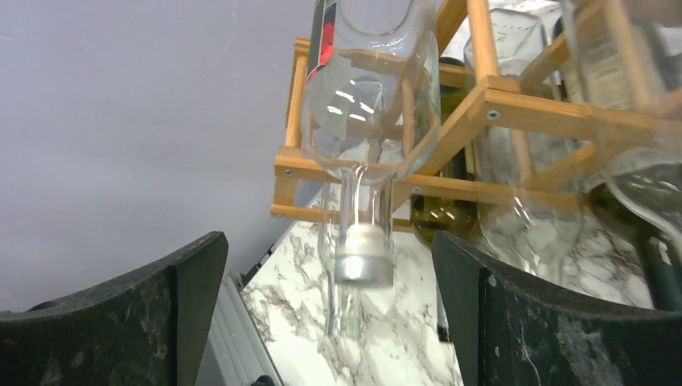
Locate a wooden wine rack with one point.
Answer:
x=490, y=103
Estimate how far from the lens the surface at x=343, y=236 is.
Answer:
Maybe 19.8 cm.
